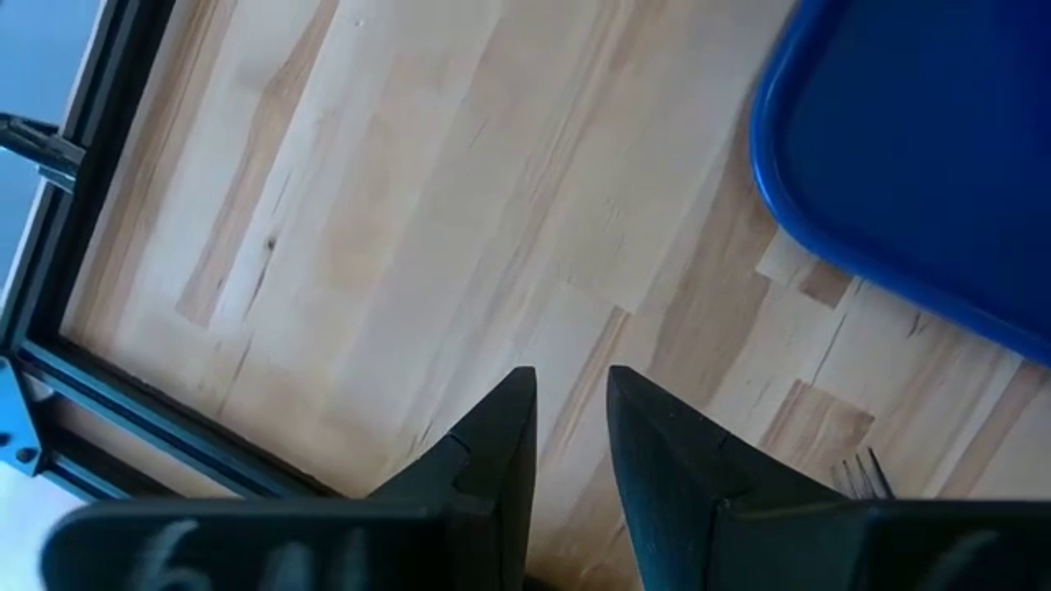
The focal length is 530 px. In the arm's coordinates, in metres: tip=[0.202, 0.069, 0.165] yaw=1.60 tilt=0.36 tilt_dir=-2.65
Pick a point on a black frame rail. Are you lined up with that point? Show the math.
Black frame rail: at (50, 452)
Where the gripper would land: (605, 325)
Offset right in the picture ≈ -0.335 m
Offset up in the picture ≈ -0.079 m
Picture right, in the arm's axes = (cos(yaw), sin(yaw)) = (cos(1.60), sin(1.60)) = (-0.029, 1.000)
Picture up, in the arm's axes = (-sin(yaw), cos(yaw)) = (-1.000, -0.029)
Move = offset right × picture right + offset up × picture up = -0.335 × (-0.029, 1.000) + (-0.079) × (-1.000, -0.029) = (0.089, -0.333) m
Target = tip + move = (0.202, 0.069) + (0.089, -0.333) = (0.291, -0.264) m
Length of the move = √(0.089² + (-0.333)²) = 0.345 m
Lined up (within 0.02 m)? 0.345 ≥ 0.02, so no
